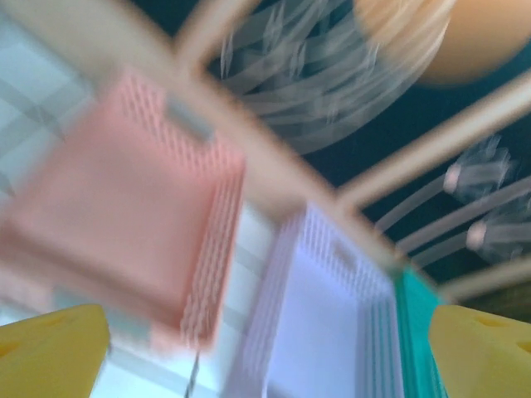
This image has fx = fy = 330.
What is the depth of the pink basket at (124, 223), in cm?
35.4
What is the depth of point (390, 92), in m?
0.449
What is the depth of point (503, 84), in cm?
42.1
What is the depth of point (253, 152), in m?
0.545
